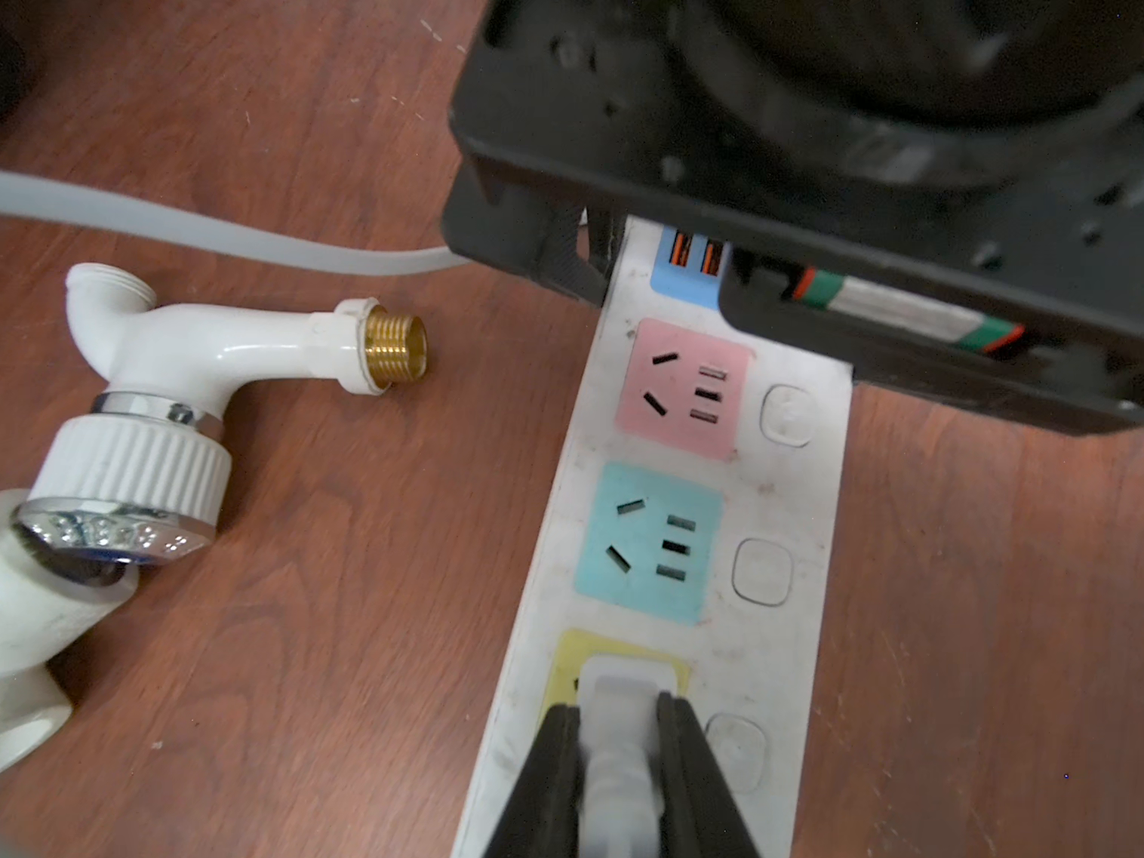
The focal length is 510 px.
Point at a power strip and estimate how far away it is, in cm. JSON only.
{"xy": [678, 567], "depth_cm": 13.2}
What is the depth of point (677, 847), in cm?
6.2
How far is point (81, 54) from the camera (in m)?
0.189
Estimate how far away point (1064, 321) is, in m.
0.062
